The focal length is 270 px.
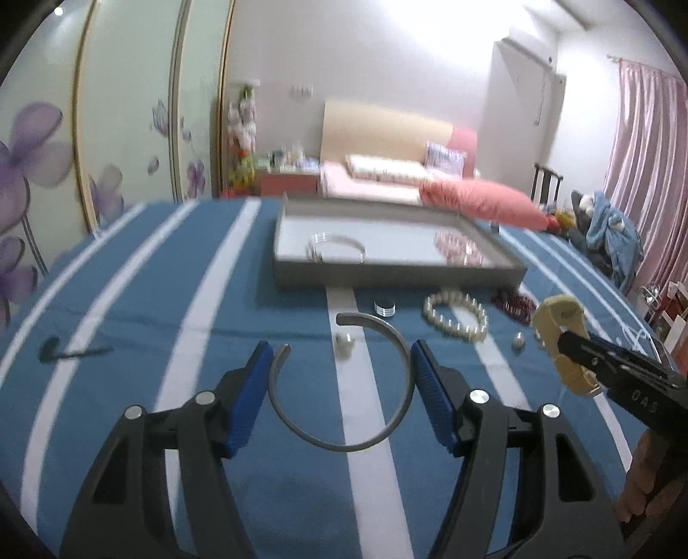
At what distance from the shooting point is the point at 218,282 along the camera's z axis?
0.250m

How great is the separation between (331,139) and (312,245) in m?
1.968

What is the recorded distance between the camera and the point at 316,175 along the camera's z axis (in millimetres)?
1849

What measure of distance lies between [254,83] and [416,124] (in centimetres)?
139.0

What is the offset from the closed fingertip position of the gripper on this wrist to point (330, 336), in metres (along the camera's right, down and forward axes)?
(-0.010, 0.011, 0.083)

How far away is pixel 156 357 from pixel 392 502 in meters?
0.195

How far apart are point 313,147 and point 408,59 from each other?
3.902 ft

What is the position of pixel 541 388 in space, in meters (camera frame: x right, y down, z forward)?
(0.182, 0.099, 0.177)

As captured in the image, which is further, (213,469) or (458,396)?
(458,396)

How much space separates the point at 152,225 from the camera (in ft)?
1.140

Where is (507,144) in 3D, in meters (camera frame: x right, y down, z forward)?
(1.743, -1.447, 2.135)

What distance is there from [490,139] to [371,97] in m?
1.288

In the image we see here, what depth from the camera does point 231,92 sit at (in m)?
1.568

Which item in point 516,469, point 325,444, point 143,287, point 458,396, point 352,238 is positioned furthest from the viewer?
point 352,238

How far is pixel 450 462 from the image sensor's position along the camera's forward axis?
0.424 feet

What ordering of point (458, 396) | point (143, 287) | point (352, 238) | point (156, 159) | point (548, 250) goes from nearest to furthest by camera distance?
point (458, 396), point (143, 287), point (352, 238), point (548, 250), point (156, 159)

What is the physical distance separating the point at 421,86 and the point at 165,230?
238.0 cm

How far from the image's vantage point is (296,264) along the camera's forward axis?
0.242m

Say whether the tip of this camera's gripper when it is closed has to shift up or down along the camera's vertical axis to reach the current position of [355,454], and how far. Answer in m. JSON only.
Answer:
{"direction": "down", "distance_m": 0.070}

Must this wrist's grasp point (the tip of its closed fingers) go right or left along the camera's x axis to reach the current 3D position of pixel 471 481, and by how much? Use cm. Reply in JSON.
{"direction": "right", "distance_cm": 2.8}

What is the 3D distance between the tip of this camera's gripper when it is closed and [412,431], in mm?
81

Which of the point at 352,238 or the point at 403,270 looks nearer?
the point at 403,270

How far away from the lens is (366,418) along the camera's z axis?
15.6 cm

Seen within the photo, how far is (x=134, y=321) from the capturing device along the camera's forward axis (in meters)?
0.186

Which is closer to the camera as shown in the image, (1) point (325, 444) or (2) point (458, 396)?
(2) point (458, 396)

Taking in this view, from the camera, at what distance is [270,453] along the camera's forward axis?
0.127 metres

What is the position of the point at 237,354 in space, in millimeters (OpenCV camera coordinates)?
(-81, 56, 184)
